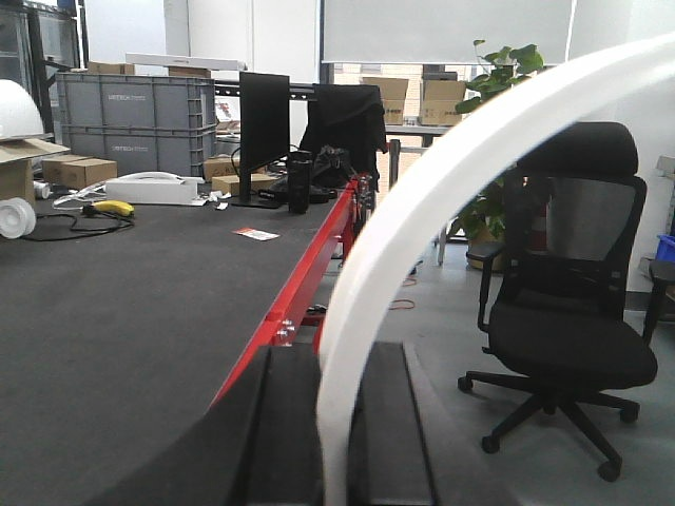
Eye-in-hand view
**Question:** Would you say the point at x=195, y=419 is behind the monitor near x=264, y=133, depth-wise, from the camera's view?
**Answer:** No

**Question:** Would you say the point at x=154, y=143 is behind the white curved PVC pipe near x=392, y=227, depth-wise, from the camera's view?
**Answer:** Yes

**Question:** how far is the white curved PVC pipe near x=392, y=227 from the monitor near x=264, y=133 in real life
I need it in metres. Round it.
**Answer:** Around 1.72 metres.

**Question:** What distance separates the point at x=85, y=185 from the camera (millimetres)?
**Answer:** It's about 1997 millimetres away.

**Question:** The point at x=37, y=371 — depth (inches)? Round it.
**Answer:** The depth is 30 inches.

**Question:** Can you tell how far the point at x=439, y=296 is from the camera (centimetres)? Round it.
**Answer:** The depth is 305 centimetres.

